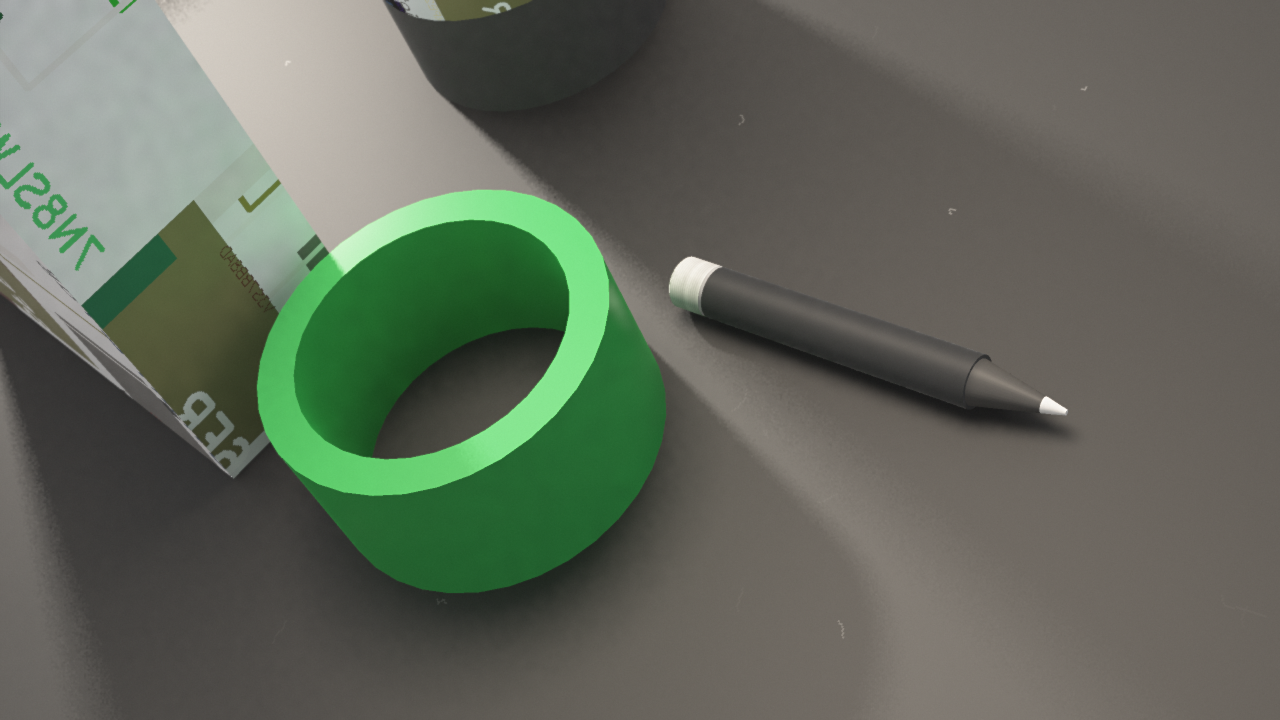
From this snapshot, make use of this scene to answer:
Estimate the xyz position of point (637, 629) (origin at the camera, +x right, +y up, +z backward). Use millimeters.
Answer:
(-1, -67, -454)

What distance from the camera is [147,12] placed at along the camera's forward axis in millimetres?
443

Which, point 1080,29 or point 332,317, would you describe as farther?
point 1080,29

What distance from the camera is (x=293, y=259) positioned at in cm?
50.7

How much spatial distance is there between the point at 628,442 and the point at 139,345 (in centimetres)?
13.2

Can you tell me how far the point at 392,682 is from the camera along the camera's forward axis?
0.467 meters

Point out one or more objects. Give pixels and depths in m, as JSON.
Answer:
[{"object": "marker", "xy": [852, 339], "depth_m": 0.469}]

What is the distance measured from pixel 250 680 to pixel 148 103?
0.151m

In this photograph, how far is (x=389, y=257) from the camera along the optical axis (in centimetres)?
49.7

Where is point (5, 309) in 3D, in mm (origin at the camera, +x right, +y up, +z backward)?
(-208, 17, -604)

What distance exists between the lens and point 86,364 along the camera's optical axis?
1.887 ft

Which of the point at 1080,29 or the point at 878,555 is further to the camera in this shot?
the point at 1080,29

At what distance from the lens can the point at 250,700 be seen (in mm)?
478

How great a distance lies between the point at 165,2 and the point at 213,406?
23.2 centimetres

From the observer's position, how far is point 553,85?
0.575 meters

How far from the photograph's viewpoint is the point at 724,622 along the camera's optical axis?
44.7 centimetres

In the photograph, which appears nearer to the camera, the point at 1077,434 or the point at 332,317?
the point at 1077,434

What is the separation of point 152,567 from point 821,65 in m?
0.244
